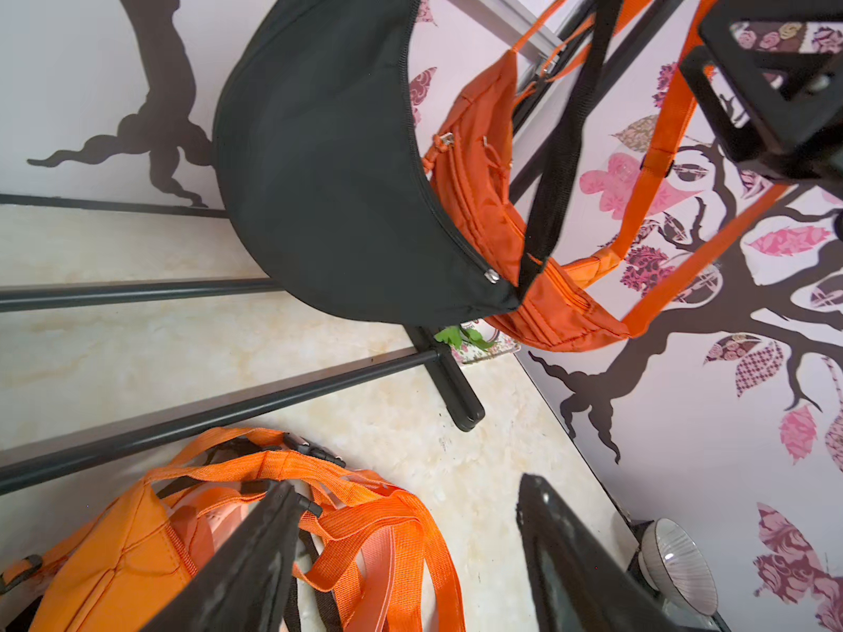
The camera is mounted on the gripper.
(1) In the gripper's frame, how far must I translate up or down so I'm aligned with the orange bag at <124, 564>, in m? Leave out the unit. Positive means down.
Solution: 0.135
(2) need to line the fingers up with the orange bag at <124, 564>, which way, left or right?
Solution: left
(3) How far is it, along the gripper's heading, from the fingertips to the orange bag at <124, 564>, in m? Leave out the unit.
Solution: 0.058
